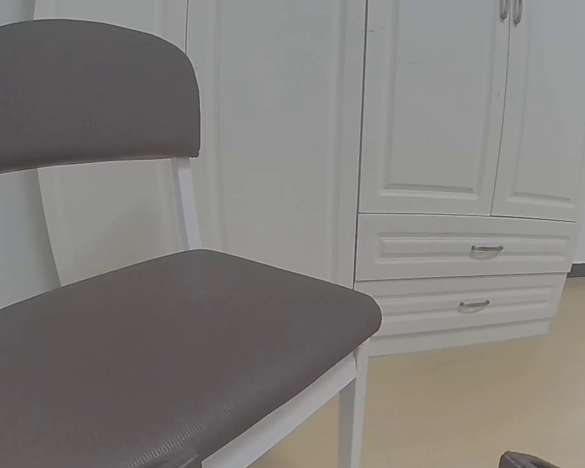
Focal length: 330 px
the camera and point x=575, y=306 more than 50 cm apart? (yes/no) Yes
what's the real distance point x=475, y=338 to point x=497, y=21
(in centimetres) Approx. 96.9 cm
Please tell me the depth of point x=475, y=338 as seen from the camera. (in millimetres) Approx. 950 mm
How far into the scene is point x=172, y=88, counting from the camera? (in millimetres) Approx. 515 mm
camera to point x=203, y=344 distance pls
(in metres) Approx. 0.262 m
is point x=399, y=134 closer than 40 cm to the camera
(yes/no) No
